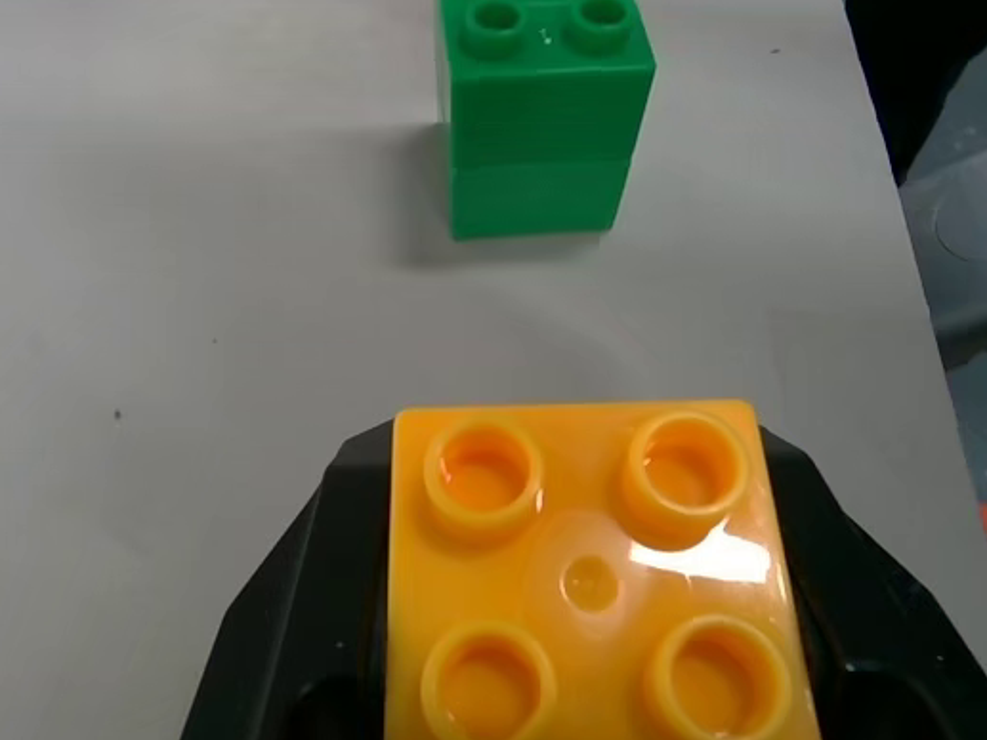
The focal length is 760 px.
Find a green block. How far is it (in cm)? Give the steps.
Pixel: (546, 82)
Opposite edges: (449, 91), (651, 79)
Span in the image = √((651 − 449)² + (91 − 79)²) = 202 px
Real span ≈ 3.1 cm
Distance = focal length × real span / span in the image = 760 × 3.1 / 202 = 11.7 cm
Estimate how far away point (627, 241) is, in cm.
14.1
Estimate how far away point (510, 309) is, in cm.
13.3
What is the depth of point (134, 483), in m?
0.116
